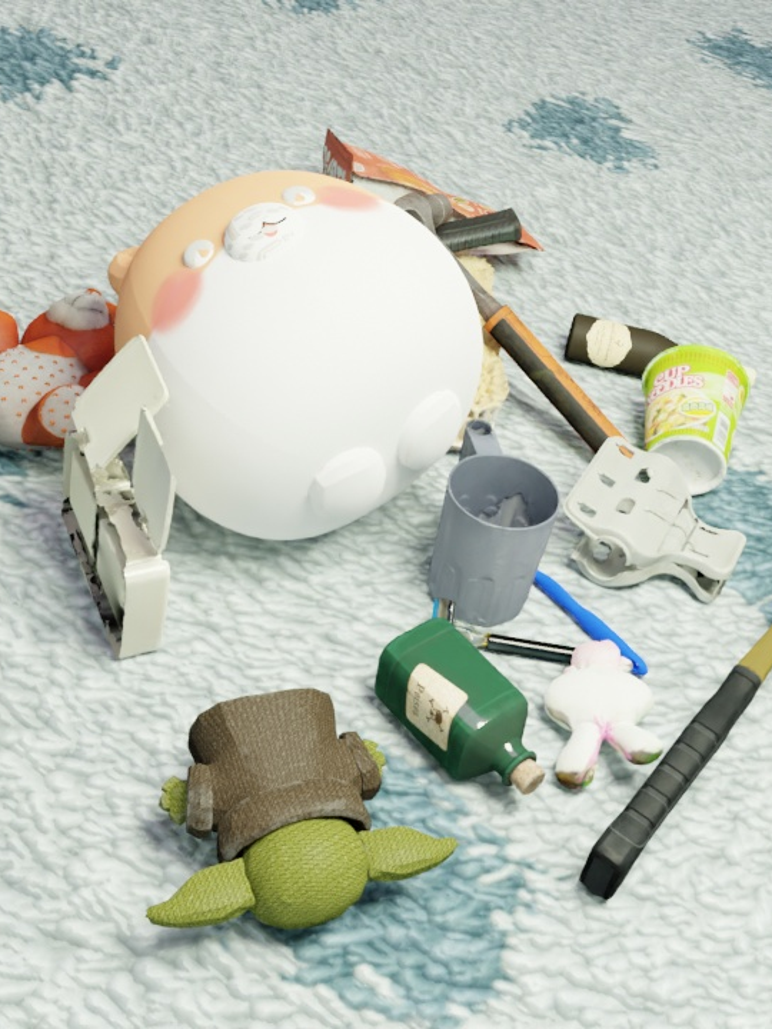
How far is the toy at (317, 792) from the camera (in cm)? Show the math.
Opposite edges: (146, 913), (455, 841)
Real size ≈ 19.0 cm
Apparent size = sqrt((455 - 146)^2 + (913 - 841)^2) = 317 px
Focal length ≈ 1310 px
Distance from the camera = focal length * real size / apparent size = 1310 * 19.0 / 317 = 78.5 cm
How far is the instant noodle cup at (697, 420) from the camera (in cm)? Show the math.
Opposite edges: (697, 344), (697, 495)
Real size ≈ 13.3 cm
Apparent size = 495 - 344 = 151 px
Distance from the camera = focal length * real size / apparent size = 1310 * 13.3 / 151 = 115.4 cm
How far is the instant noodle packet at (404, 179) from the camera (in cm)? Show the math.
Opposite edges: (324, 144), (541, 250)
Real size ≈ 25.0 cm
Apparent size = sqrt((541 - 324)^2 + (250 - 144)^2) = 242 px
Distance from the camera = focal length * real size / apparent size = 1310 * 25.0 / 242 = 135.3 cm
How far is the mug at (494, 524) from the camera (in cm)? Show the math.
Opposite edges: (493, 432), (443, 616)
Real size ≈ 14.4 cm
Apparent size = sqrt((493 - 443)^2 + (616 - 432)^2) = 191 px
Distance from the camera = focal length * real size / apparent size = 1310 * 14.4 / 191 = 98.8 cm
